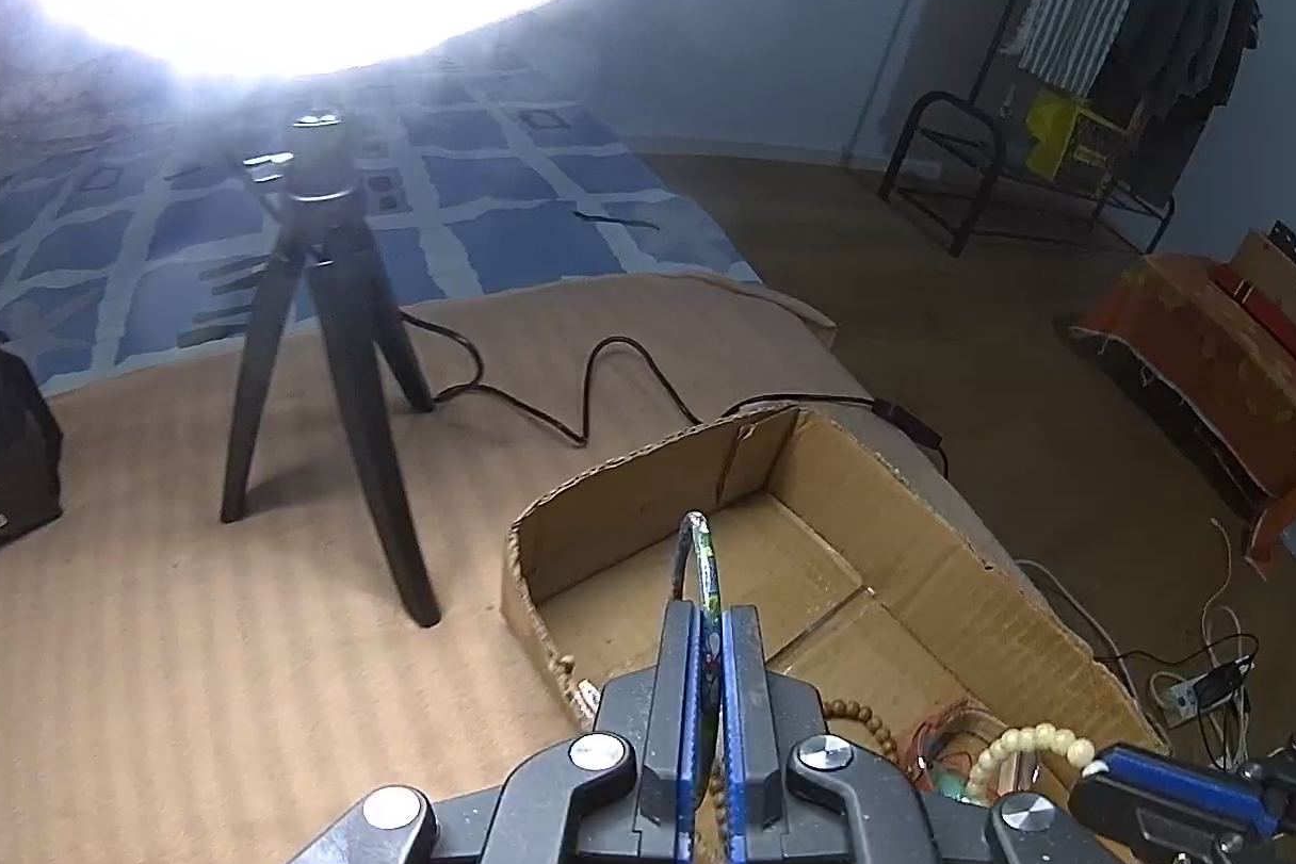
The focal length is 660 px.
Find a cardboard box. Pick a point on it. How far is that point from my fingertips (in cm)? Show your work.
Where the fingertips would meet: pixel (704, 627), depth ≈ 13.1 cm
Cardboard box: pixel (872, 599), depth ≈ 31.3 cm
Forward = object depth − fingertip depth = 31.3 − 13.1 = 18.2 cm
Right of the fingertips ≈ 8.3 cm
Down from the fingertips ≈ 3.6 cm
Distance = √(forward² + right² + down²) = √(18.2² + 8.3² + 3.6²) = 20.3 cm
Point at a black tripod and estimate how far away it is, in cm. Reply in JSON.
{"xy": [327, 243], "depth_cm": 18.6}
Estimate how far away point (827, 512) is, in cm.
32.4
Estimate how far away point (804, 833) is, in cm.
6.9
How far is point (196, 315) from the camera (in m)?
0.358
